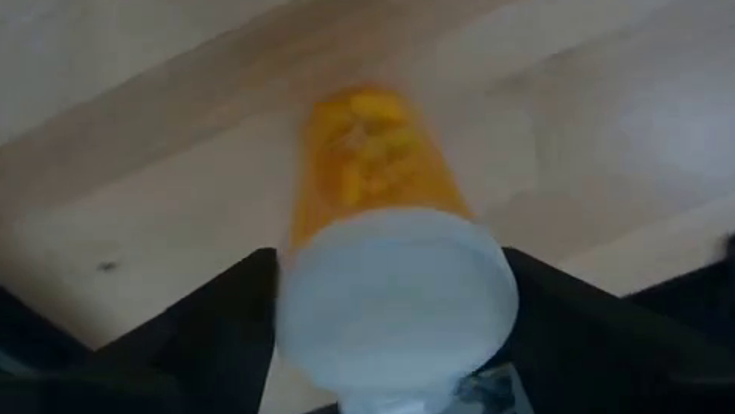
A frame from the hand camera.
> If you stretched a string from the tabletop at (80, 77) straight to point (517, 245), how long would it be, in cm? Reply in plain English.
Approximately 15.5 centimetres.
> Compare the depth of the tabletop at (80, 77) and the pill bottle at (384, 274). Which is farther? Reply in plain English.
The tabletop is the more distant one.
> For this image, determine the depth of point (5, 115). Measure in cm. Reply in plain English.
I'd estimate 11.9 centimetres.
